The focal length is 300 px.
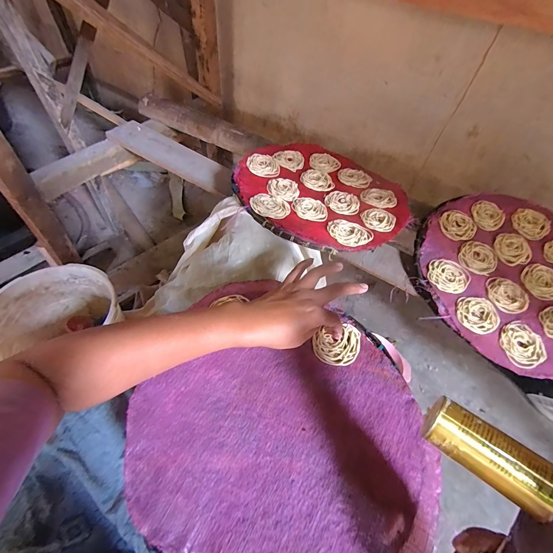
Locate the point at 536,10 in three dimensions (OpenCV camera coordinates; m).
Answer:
(0.445, -0.454, 0.506)

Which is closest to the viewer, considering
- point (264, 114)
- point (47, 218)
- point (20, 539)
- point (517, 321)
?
point (20, 539)

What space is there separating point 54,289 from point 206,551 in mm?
604

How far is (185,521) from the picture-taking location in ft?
0.93

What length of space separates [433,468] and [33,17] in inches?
92.65

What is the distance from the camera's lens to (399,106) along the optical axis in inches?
31.32

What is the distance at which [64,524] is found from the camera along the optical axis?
34.4cm

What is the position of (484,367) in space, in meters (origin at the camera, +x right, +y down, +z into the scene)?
(0.573, 0.252, 0.815)

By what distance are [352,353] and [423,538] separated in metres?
0.20

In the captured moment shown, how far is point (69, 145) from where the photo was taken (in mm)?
769

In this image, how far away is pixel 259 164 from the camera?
628 millimetres

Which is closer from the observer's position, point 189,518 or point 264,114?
point 189,518

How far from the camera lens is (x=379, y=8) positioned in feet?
2.24

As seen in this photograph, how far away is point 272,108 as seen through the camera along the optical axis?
1024 mm

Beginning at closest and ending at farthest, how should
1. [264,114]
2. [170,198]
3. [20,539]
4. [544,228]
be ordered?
[20,539]
[544,228]
[264,114]
[170,198]

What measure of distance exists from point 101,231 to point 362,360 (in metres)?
1.01

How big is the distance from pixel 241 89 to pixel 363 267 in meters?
0.85

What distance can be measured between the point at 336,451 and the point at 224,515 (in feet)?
0.44

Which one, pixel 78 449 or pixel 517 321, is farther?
pixel 517 321

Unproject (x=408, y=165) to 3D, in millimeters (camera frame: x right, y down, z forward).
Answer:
(386, -324, 864)

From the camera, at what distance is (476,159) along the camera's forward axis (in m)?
0.76

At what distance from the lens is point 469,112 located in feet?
2.35

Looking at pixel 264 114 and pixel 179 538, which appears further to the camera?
pixel 264 114
